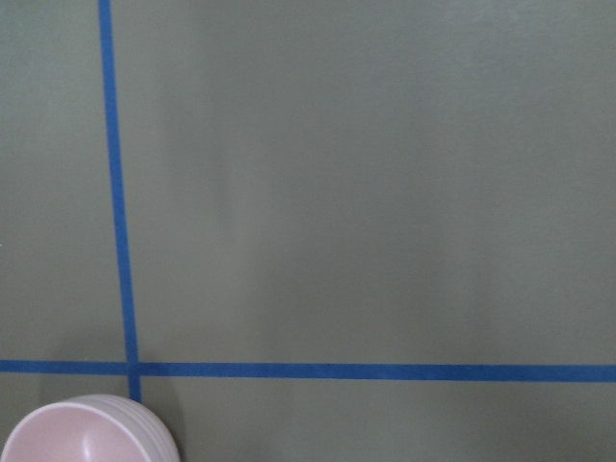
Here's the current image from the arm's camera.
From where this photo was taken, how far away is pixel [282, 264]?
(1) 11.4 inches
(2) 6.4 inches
(1)
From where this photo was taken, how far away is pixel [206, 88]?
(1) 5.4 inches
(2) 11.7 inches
(2)
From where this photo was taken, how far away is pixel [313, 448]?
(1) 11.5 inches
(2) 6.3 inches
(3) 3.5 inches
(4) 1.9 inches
(1)
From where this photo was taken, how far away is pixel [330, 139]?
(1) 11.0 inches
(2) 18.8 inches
(1)
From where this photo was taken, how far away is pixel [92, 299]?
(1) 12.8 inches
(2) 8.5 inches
(1)
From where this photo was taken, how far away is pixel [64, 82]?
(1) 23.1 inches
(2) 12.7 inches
(2)
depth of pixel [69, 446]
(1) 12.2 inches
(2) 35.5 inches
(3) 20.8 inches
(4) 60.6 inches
(1)
